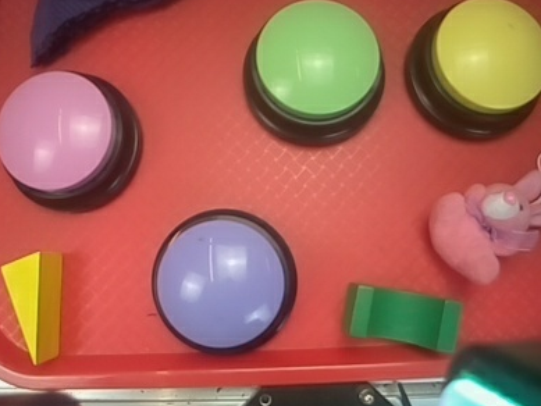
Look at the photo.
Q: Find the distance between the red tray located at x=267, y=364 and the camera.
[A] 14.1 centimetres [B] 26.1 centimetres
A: B
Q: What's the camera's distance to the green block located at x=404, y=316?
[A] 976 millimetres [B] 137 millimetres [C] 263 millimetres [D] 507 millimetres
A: C
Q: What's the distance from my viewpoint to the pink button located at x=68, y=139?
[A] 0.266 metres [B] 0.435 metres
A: A
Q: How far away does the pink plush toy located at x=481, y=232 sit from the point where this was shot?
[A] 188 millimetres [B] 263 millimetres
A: B
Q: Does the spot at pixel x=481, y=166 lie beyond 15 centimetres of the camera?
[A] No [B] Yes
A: B
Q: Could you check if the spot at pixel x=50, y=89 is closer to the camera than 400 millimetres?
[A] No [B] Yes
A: B
